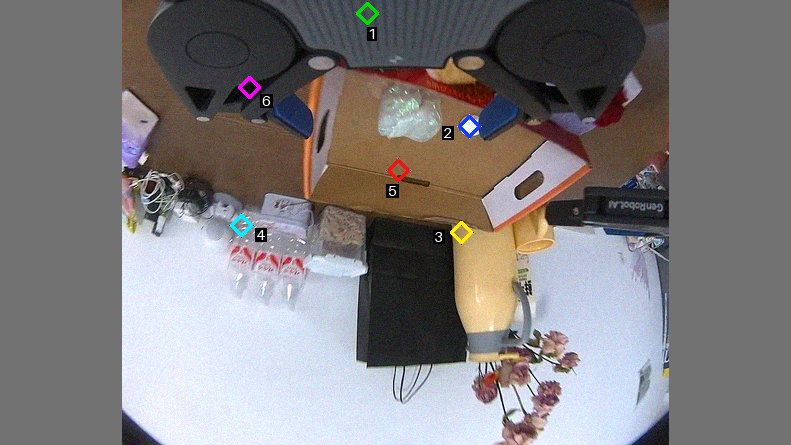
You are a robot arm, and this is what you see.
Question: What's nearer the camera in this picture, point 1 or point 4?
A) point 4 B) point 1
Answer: B) point 1

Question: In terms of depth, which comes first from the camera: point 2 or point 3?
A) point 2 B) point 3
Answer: A) point 2

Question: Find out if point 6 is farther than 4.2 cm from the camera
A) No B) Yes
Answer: B) Yes

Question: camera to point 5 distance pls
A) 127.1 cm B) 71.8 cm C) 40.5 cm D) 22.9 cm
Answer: C) 40.5 cm

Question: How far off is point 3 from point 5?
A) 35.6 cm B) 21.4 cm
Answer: B) 21.4 cm

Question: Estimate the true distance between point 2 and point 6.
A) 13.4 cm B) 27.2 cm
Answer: B) 27.2 cm

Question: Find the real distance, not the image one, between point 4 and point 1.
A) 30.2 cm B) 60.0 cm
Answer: B) 60.0 cm

